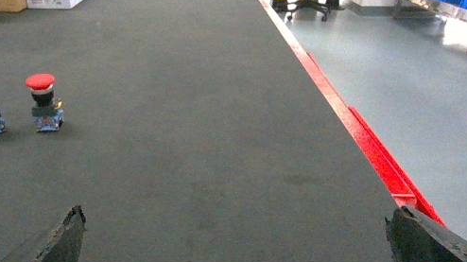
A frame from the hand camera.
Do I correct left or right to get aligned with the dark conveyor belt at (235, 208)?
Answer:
right
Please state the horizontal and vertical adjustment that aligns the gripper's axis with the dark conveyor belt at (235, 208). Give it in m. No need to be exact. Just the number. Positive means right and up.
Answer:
[0.03, -0.21]
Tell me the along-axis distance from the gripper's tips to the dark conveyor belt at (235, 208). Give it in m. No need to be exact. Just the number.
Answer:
0.24
